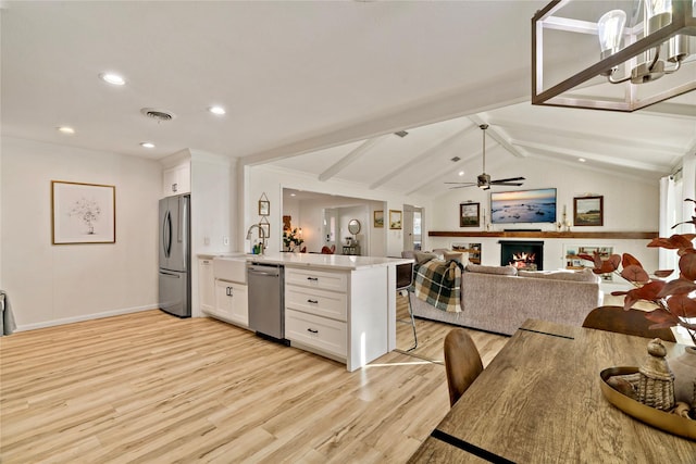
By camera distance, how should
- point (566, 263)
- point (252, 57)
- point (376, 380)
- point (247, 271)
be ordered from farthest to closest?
point (566, 263), point (247, 271), point (376, 380), point (252, 57)

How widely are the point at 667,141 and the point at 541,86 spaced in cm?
437

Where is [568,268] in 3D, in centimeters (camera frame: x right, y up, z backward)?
(482, -81, -684)

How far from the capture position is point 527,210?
26.1 feet

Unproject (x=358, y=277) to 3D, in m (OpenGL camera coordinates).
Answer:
(0.09, -0.40, -2.70)

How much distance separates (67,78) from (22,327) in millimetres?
3252

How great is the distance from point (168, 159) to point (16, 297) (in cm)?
243

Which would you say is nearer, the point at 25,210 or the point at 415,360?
the point at 415,360

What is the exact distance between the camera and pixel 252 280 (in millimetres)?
3508

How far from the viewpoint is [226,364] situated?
279 centimetres

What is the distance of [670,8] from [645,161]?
6.12 meters

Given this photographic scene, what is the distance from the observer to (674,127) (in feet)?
10.8

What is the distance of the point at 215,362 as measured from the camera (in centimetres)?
284

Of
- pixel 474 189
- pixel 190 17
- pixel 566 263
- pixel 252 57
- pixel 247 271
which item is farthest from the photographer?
pixel 474 189

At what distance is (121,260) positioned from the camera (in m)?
4.50

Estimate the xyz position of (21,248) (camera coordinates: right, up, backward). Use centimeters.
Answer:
(-392, -20, -375)

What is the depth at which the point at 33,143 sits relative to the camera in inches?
151

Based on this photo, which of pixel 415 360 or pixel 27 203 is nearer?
pixel 415 360

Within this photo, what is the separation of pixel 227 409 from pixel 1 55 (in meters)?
2.69

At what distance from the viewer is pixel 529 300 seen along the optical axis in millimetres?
3402

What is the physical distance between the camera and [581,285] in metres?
3.18

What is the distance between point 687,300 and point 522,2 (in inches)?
61.3

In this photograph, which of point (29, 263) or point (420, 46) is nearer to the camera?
point (420, 46)
